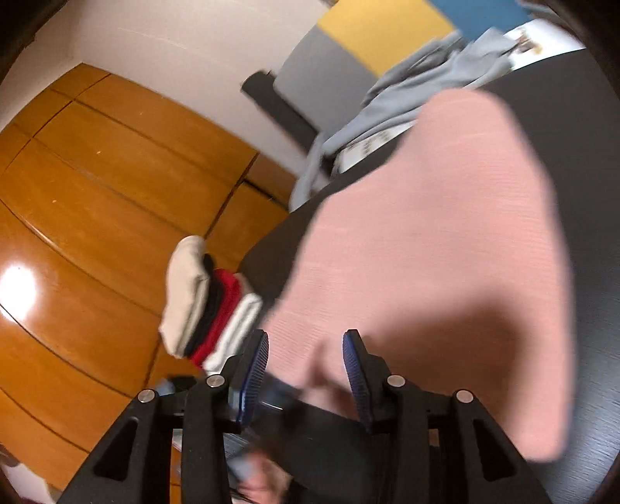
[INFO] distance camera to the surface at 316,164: 821 mm.
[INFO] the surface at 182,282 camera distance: 448 mm.
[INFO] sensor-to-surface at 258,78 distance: 853 mm.
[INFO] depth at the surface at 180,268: 460 mm.
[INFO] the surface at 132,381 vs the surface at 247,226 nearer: The surface at 132,381.
